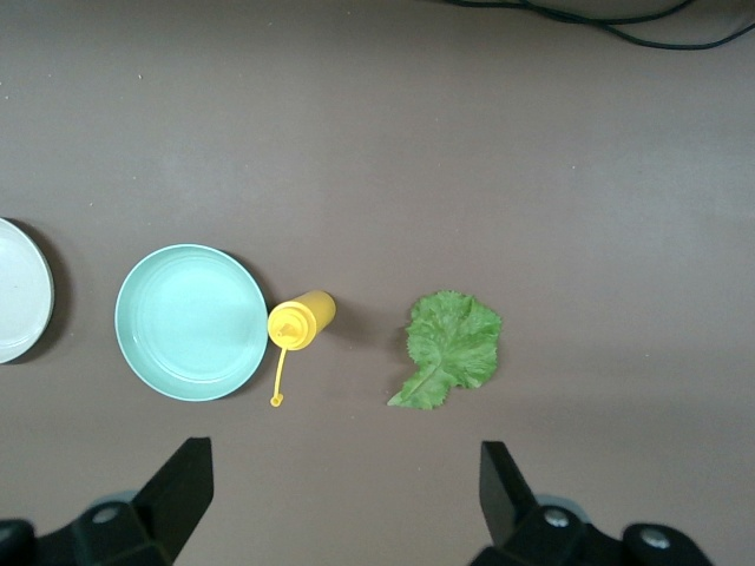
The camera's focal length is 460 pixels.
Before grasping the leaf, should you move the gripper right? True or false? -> true
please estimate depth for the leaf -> 55.5 cm
